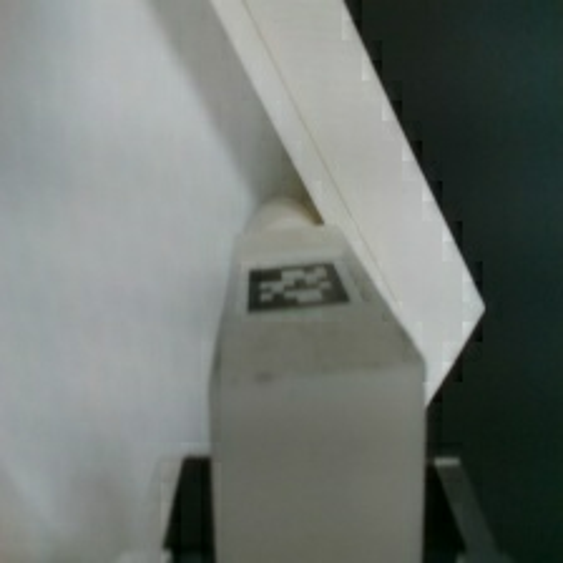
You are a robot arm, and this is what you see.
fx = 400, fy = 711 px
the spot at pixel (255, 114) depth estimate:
13.9 cm
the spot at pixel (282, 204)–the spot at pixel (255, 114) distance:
2.0 cm
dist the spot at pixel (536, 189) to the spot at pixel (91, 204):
16.6 cm
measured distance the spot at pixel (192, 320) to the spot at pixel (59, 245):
4.8 cm
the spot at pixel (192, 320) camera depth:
14.8 cm
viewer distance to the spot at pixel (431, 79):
14.5 cm
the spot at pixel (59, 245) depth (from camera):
14.0 cm
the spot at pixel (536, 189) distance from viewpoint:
15.4 cm
